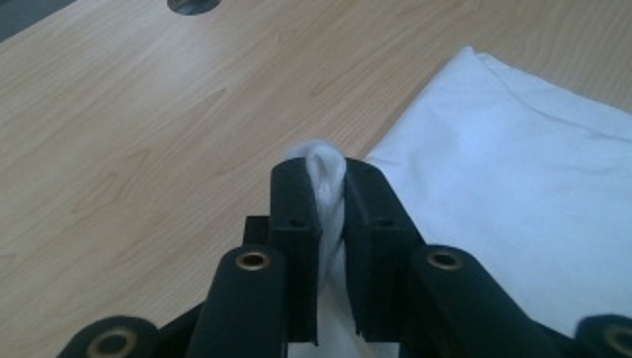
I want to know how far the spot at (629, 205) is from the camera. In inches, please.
9.6 in
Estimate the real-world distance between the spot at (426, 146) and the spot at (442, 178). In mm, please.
24 mm
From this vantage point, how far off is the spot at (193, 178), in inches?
10.4 in
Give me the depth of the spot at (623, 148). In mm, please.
261 mm
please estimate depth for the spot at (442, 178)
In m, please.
0.256 m
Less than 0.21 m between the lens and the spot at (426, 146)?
No
